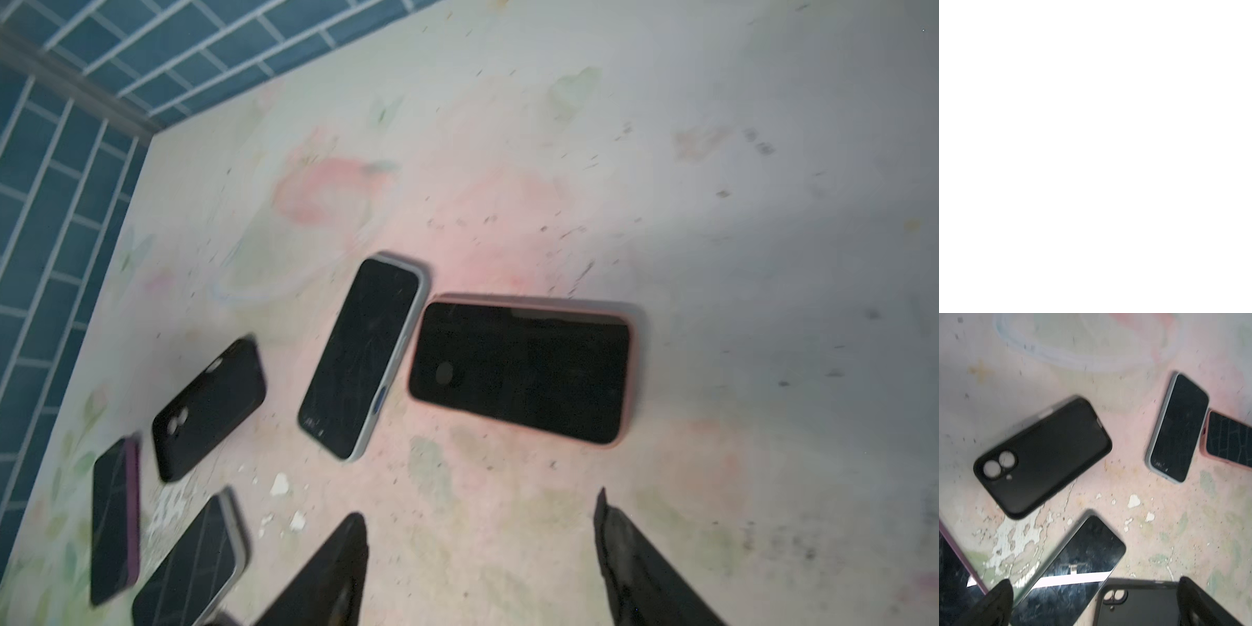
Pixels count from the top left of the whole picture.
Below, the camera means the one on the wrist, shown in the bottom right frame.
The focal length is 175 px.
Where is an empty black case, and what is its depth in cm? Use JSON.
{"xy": [1042, 456], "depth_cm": 20.2}
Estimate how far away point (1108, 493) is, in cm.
23.5
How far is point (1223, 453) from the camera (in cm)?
29.7
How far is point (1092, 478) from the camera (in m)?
0.227
